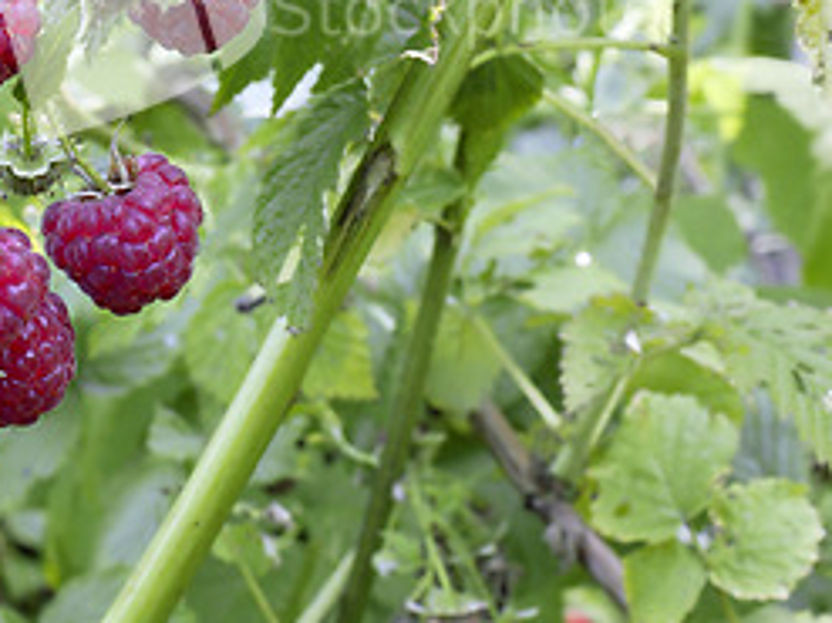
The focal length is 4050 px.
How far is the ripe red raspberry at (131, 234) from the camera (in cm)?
49.7
